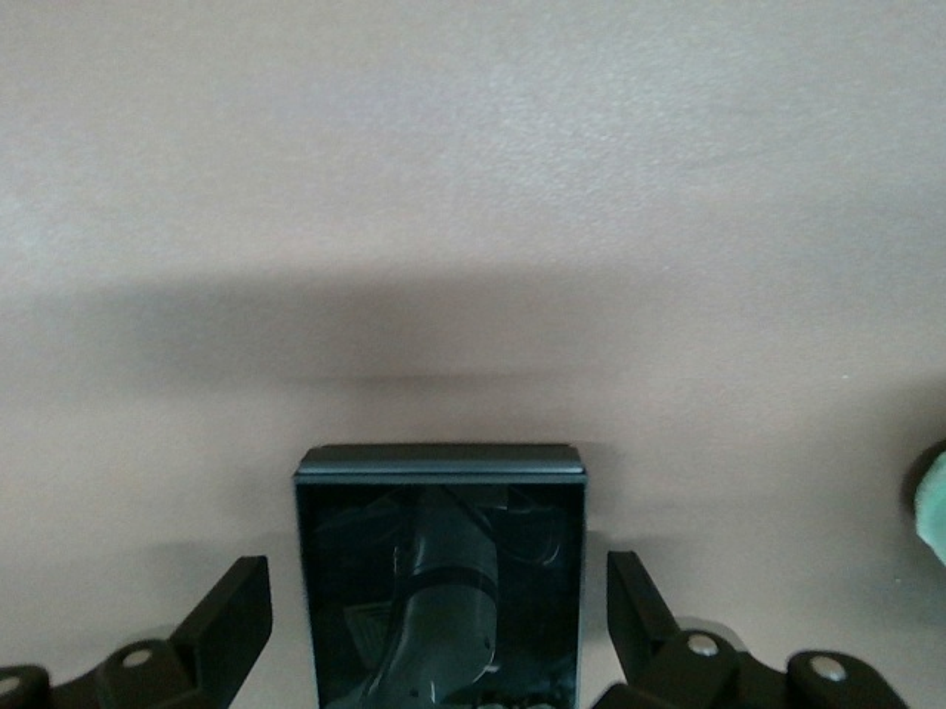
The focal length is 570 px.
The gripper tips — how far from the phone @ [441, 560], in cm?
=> ~2.4 cm
